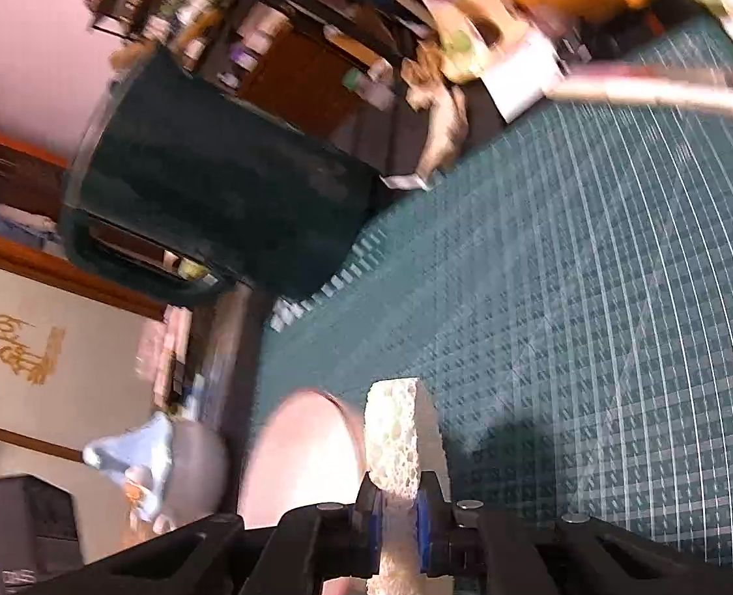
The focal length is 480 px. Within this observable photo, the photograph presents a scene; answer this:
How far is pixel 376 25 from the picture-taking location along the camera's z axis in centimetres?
164.3

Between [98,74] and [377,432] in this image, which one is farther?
[98,74]

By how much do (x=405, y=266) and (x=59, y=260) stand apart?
190.3cm

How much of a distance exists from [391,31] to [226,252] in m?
1.68

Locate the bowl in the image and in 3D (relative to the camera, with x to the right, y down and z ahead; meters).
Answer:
(304,457), at (-0.033, 0.082, 0.238)

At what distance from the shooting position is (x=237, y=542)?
0.08 m

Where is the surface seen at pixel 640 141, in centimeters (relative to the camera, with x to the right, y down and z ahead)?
(12.8, -8.0, 19.7)

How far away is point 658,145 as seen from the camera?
18.8 centimetres

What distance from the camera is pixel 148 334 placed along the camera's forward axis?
21.30 inches

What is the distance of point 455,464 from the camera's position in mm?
222

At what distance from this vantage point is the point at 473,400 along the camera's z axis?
229mm

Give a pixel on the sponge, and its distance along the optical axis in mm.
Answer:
[399,438], 128 mm

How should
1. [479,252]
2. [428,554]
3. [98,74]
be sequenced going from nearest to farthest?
[428,554]
[479,252]
[98,74]

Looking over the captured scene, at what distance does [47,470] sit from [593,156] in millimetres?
1808

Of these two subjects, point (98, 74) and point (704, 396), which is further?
point (98, 74)

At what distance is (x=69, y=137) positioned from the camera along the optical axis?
2.10 meters

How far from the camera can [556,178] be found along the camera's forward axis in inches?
9.28

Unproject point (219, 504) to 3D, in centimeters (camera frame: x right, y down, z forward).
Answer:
(-14.8, 19.8, 42.8)

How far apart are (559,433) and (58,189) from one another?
2.89m
